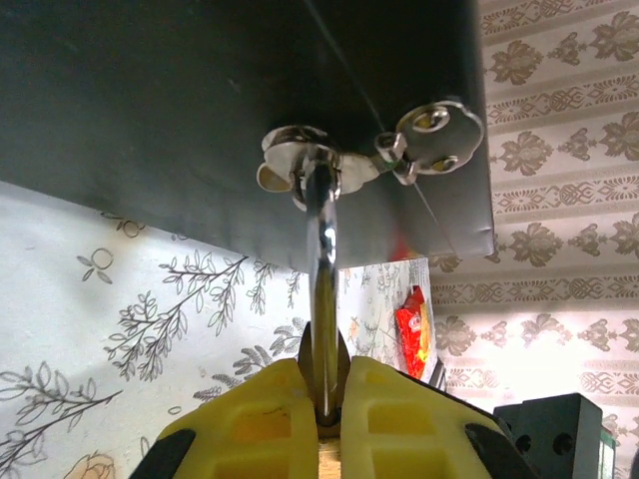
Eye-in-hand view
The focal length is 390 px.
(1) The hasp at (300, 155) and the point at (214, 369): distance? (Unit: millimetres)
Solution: Estimated: 99 millimetres.
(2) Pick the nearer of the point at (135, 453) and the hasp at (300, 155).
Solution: Closer: the hasp at (300, 155)
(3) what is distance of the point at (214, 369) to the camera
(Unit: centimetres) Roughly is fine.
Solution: Around 14 centimetres.
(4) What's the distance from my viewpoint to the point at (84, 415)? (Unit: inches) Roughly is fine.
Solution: 4 inches.
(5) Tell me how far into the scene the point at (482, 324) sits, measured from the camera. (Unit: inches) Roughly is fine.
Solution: The point at (482, 324) sits about 25 inches away.
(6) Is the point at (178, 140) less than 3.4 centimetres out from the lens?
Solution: No
